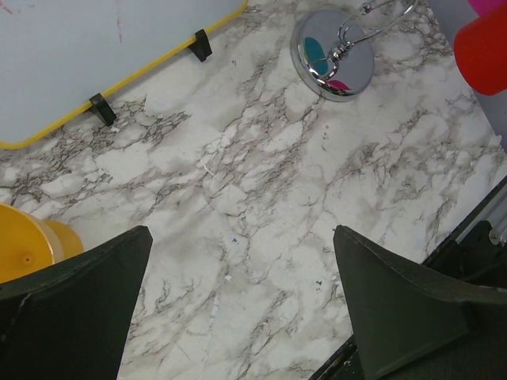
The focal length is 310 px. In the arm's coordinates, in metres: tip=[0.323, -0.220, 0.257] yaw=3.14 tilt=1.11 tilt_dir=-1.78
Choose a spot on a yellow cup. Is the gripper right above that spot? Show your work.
Yellow cup: at (34, 243)
Spot straight below the gripper: (173, 246)
Offset right in the picture ≈ -0.128 m
Offset up in the picture ≈ 0.000 m
Picture right, in the arm's axes = (cos(yaw), sin(yaw)) = (cos(3.14), sin(3.14)) = (-1.000, 0.002)
Picture up, in the arm's axes = (-sin(yaw), cos(yaw)) = (-0.002, -1.000)
Move = offset right * picture right + offset up * picture up = -0.128 * (-1.000, 0.002) + 0.000 * (-0.002, -1.000) = (0.128, 0.000) m
New position = tip + move = (0.323, -0.220) + (0.128, 0.000) = (0.451, -0.220) m
Length of the move = sqrt(0.128^2 + 0.000^2) = 0.128 m
Lined up (within 0.02 m)? 0.128 >= 0.02, so no
